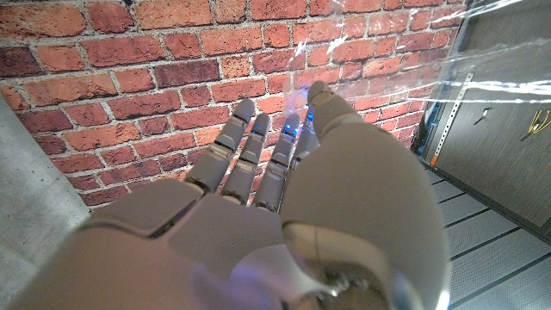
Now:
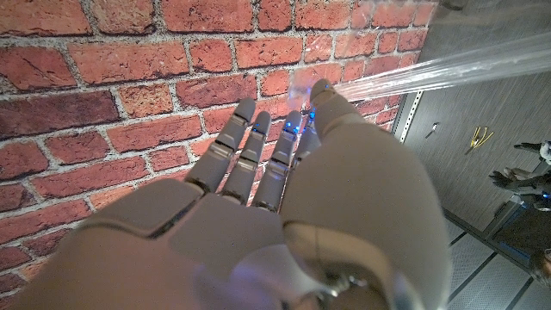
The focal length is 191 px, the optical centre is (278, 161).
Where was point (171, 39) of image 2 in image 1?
[254, 24]
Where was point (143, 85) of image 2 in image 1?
[234, 56]
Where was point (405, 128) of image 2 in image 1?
[451, 116]
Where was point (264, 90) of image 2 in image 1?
[310, 62]
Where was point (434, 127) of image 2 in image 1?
[485, 112]
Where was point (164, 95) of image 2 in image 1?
[245, 63]
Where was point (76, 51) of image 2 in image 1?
[203, 34]
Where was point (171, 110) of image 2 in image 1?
[248, 74]
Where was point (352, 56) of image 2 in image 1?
[385, 33]
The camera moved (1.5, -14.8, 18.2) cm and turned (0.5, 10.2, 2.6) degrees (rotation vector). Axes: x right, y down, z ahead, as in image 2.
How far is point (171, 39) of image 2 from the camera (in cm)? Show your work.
Same point in image 1: (254, 24)
Lens distortion: small, but non-square pixels can throw off triangulation
Depth by eye ~ 37.0 cm
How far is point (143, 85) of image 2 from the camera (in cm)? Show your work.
Same point in image 1: (234, 56)
Lens distortion: small, but non-square pixels can throw off triangulation
Depth by eye ~ 38.0 cm
